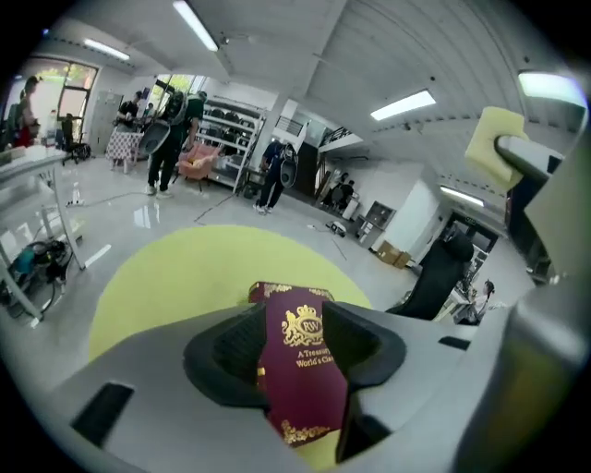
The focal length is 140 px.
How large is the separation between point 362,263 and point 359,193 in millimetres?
2966

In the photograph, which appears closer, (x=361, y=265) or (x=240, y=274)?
(x=240, y=274)

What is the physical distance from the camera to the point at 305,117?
5.698 m

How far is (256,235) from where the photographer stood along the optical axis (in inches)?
16.64

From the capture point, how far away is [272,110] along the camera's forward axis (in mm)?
2458

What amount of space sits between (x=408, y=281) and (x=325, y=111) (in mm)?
4610

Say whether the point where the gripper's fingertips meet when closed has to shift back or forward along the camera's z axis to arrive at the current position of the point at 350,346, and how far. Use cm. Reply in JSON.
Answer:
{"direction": "back", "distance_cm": 4.5}

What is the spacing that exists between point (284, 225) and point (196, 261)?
7.346 feet

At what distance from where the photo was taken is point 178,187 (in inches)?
74.91

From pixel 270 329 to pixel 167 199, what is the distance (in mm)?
2303

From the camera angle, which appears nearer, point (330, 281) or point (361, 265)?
point (330, 281)

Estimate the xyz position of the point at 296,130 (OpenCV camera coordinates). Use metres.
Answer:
(0.087, -5.333, 6.089)

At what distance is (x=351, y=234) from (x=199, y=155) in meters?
4.265

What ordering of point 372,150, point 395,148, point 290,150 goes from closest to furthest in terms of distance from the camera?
point 290,150 < point 395,148 < point 372,150

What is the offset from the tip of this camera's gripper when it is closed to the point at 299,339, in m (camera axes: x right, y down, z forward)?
(-0.002, 0.085, 0.050)

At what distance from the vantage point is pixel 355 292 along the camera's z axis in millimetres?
395

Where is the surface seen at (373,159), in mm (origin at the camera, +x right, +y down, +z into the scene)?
(2738, -2666, 4132)

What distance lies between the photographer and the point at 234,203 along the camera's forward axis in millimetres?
2348

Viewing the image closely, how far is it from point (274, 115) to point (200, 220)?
9.178 ft

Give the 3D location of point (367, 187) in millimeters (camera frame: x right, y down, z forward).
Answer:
(2394, -1615, 4196)

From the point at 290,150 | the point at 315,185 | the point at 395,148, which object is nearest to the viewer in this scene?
the point at 290,150

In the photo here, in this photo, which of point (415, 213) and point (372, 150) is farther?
point (372, 150)

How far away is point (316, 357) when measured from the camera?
0.470 feet

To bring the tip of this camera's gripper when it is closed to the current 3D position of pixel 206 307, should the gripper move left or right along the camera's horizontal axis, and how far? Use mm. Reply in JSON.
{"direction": "left", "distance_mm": 143}

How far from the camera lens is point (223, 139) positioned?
235.5 centimetres

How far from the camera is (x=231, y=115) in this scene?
2.158m

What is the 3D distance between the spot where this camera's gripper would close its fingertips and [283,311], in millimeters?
102
